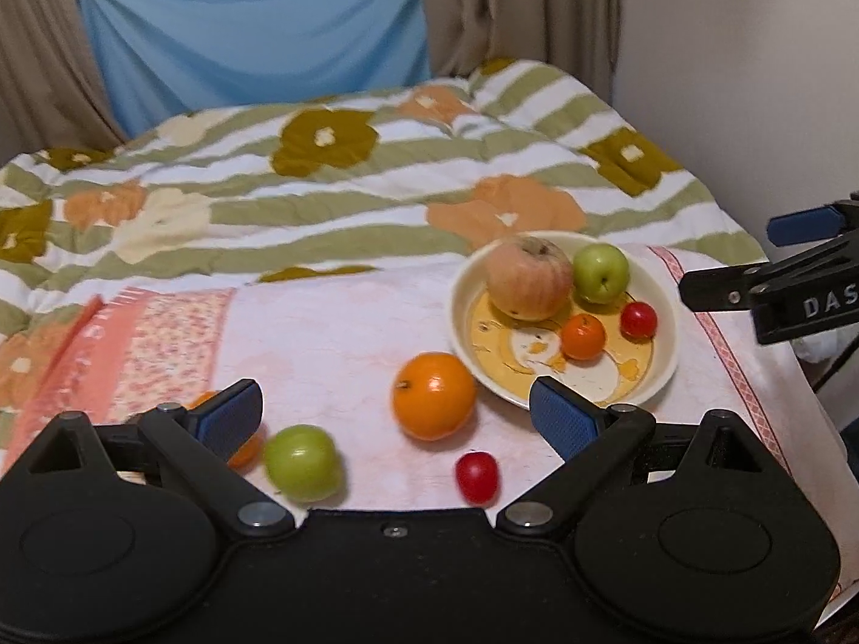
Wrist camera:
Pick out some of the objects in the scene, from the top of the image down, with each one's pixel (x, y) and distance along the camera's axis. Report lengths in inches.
1. green apple: [601, 273], 13.9 in
2. white bowl: [468, 286], 15.3 in
3. small red fruit: [638, 320], 13.1 in
4. orange fruit: [583, 337], 12.8 in
5. orange fruit: [434, 393], 11.3 in
6. orange fruit: [252, 448], 12.0 in
7. green apple: [304, 462], 10.3 in
8. small red fruit: [477, 473], 10.5 in

